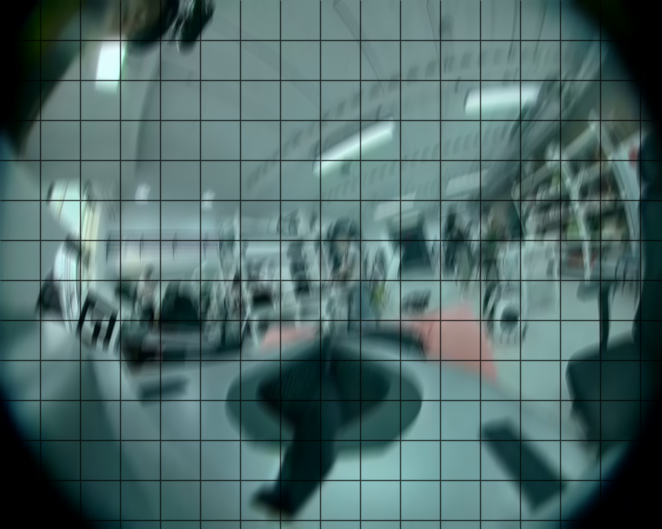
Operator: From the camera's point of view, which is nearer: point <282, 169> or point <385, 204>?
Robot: Point <282, 169>
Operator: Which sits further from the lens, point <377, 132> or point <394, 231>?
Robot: Point <394, 231>
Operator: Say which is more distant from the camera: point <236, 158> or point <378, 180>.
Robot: Point <378, 180>
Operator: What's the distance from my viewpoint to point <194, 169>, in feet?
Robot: Approx. 5.7 feet
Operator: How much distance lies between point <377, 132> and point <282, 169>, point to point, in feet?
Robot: Approx. 4.9 feet
